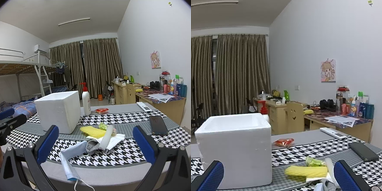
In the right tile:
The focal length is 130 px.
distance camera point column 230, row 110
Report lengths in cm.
364.6 cm.

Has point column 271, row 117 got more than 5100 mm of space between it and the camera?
No.

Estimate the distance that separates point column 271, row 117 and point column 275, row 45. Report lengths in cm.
223.5 cm.

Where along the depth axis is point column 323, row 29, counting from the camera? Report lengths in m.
1.798 m.

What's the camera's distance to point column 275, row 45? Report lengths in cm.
362.1 cm.

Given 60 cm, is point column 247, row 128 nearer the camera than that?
Yes.

